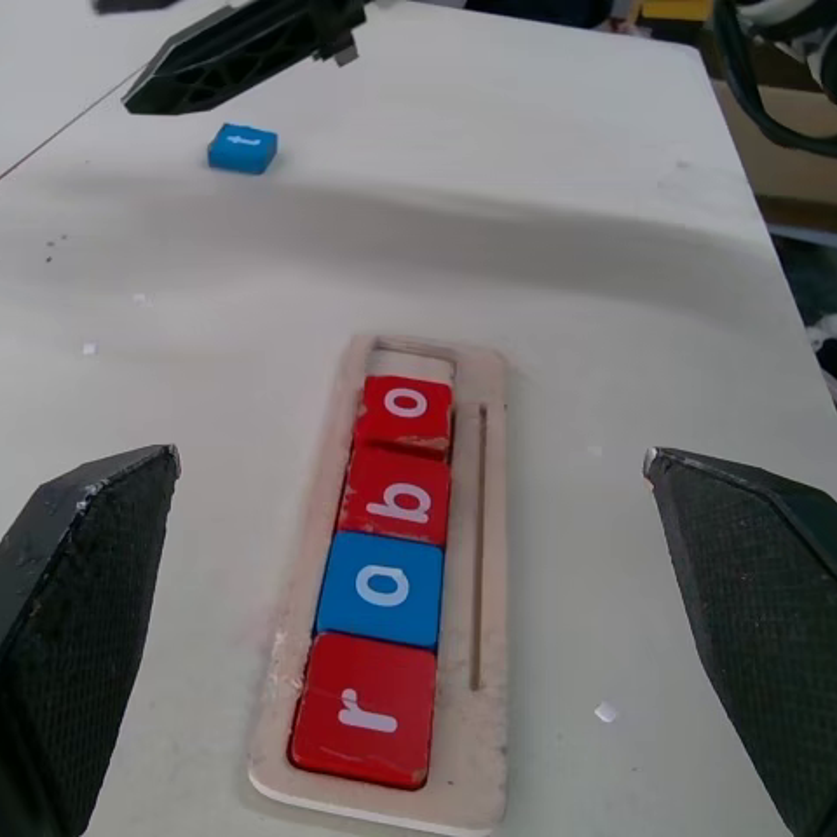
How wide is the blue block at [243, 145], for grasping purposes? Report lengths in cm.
Around 3.3 centimetres.
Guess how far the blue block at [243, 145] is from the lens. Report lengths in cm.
Around 35.5 centimetres.
